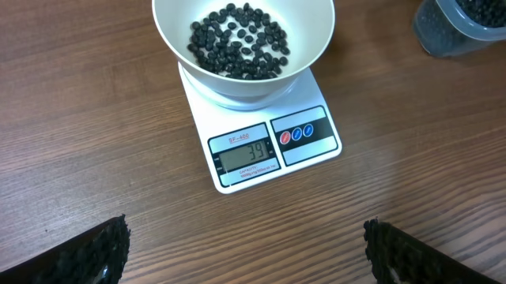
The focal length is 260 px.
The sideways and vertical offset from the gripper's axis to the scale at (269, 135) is 1.9 centimetres right and 4.7 centimetres down.
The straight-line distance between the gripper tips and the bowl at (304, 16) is 26.4 centimetres.
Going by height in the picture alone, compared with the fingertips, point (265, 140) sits higher.
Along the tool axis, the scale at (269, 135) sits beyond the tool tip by 19.1 centimetres.
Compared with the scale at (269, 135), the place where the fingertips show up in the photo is lower.
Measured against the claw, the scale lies right.
